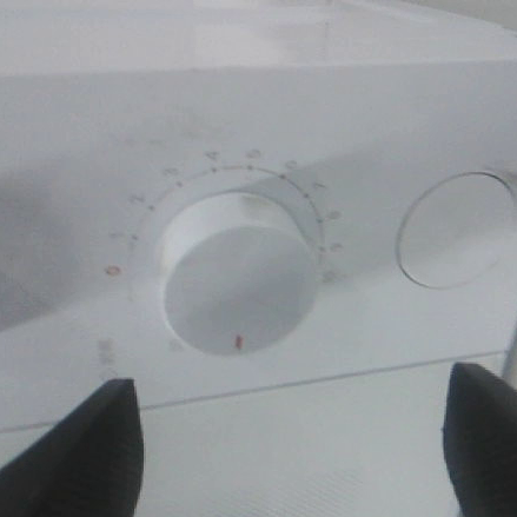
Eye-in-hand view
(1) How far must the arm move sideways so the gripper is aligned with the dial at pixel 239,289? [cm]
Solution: Left 0.9 cm.
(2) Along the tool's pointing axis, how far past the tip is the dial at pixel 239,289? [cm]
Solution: About 2.2 cm.
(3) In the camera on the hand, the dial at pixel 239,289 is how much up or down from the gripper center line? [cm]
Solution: Up 1.8 cm.
